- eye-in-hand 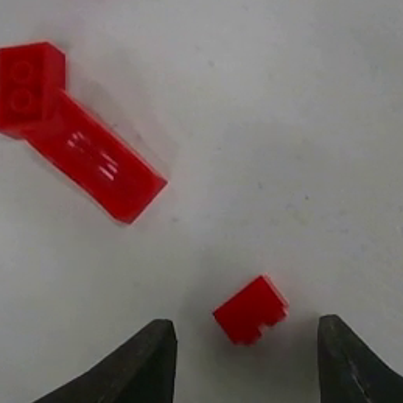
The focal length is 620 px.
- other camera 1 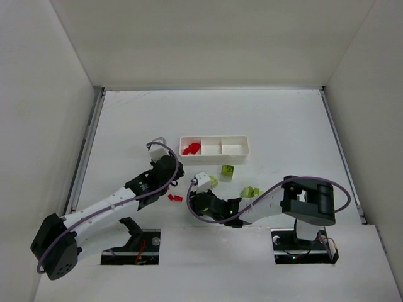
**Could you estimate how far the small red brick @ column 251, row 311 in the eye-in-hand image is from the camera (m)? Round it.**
~0.15 m.

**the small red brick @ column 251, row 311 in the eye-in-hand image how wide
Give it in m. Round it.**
~0.01 m.

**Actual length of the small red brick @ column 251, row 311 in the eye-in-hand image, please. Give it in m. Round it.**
~0.02 m.

